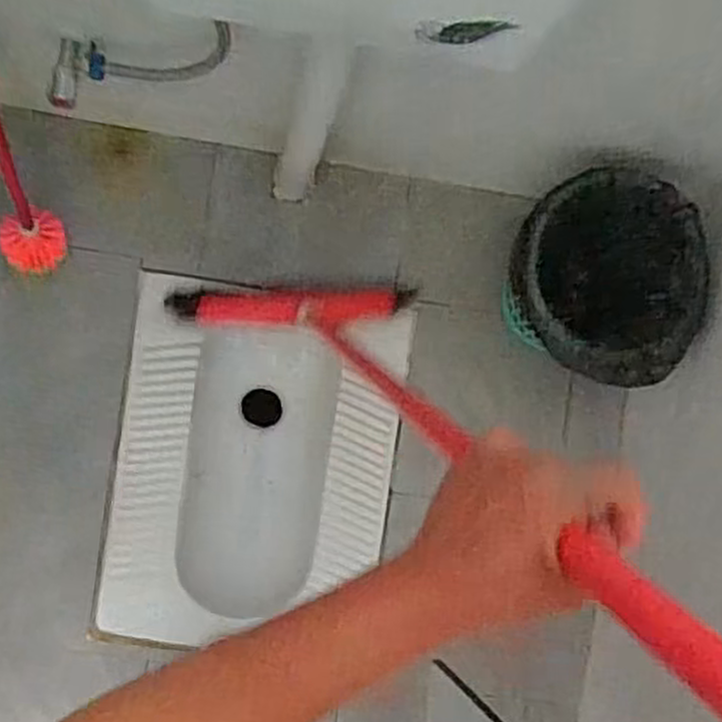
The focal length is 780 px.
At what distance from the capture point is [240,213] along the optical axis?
1.23 meters

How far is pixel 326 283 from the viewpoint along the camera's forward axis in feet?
4.19

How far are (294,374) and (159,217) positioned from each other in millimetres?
371

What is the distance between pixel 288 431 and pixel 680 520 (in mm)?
684

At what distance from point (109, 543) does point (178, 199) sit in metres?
0.55

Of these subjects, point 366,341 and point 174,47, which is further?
point 366,341

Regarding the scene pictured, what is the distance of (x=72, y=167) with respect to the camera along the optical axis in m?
1.21

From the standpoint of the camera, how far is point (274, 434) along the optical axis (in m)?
1.43

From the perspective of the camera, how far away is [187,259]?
123.5cm

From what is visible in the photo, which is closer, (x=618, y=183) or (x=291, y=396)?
(x=618, y=183)

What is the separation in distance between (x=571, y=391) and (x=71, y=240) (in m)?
0.83

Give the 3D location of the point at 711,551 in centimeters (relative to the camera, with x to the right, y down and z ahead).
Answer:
(46.3, 25.4, 103.4)

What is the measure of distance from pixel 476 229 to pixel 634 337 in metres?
0.30

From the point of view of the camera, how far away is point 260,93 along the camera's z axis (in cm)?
117.2

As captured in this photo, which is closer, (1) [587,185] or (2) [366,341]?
(1) [587,185]

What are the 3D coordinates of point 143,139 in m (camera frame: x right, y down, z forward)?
(-0.330, -0.329, 1.215)

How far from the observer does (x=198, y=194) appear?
1.22 m

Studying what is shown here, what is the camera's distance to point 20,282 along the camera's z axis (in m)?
1.17

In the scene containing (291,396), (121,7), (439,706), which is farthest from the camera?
(291,396)

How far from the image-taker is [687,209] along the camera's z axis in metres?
1.12

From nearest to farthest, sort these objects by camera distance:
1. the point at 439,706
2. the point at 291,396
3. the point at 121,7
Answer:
the point at 121,7 < the point at 439,706 < the point at 291,396

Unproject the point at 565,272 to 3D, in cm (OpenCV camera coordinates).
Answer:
(27.5, -11.4, 110.2)

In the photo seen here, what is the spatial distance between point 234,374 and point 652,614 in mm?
1170
